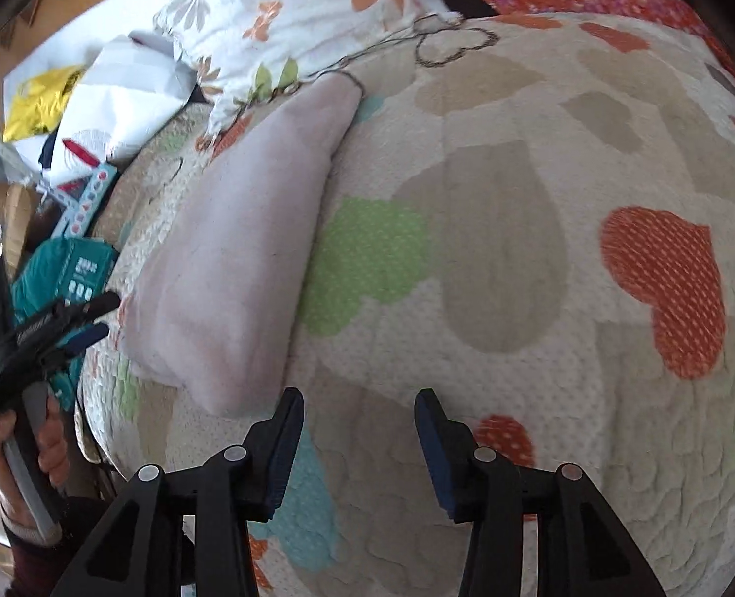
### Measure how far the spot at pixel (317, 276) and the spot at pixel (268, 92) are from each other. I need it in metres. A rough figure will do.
Around 0.37 metres, point to point.

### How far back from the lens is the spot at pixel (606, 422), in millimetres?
It's roughly 86 millimetres from the lens.

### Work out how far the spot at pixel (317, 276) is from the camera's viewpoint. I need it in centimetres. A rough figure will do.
Depth: 18 centimetres.

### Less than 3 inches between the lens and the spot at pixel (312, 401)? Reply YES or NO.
NO

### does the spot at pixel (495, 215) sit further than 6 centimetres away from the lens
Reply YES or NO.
YES

